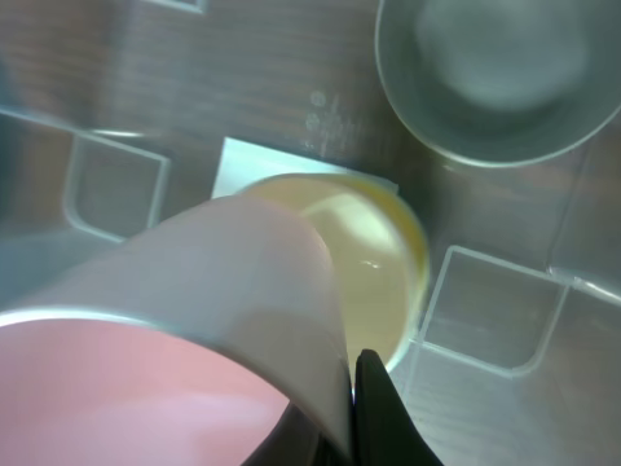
For this image, is the camera closer to the point at x=509, y=30 or not, when compared with the point at x=210, y=167? Return JSON.
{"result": true}
Along the viewing direction, how far away is the point at x=604, y=391? [cm] Return JSON.
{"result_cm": 25.0}
please estimate depth for the point at x=514, y=52
[cm] Return JSON.
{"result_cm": 23.3}
